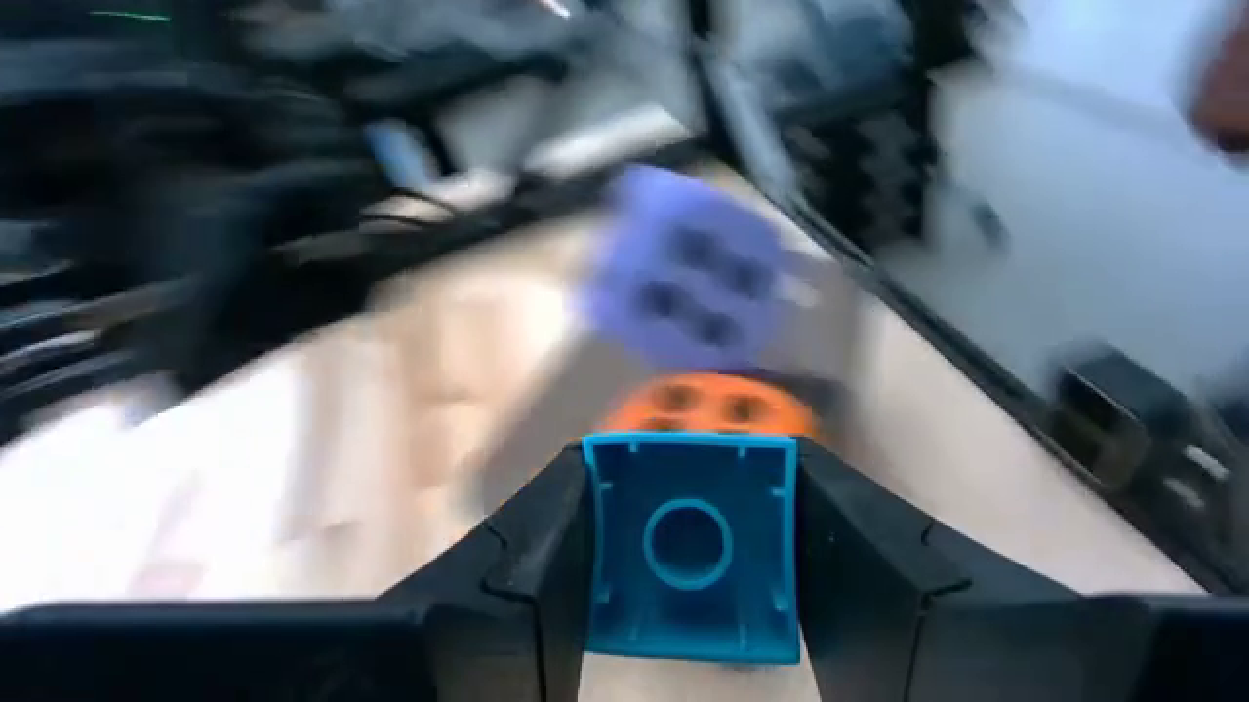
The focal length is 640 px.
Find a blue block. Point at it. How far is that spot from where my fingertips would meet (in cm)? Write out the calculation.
Where the fingertips would meet: at (689, 468), depth ≈ 11.0 cm
Blue block: at (695, 591), depth ≈ 9.1 cm
Forward = object depth - fingertip depth = 9.1 - 11.0 = -1.9 cm
Right of the fingertips ≈ -0.1 cm
Down from the fingertips ≈ 1.5 cm
Distance = √(forward² + right² + down²) = √((-1.9)² + (-0.1)² + 1.5²) = 2.4 cm
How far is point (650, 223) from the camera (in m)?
0.270
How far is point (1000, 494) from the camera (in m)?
0.296
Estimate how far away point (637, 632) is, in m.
0.091
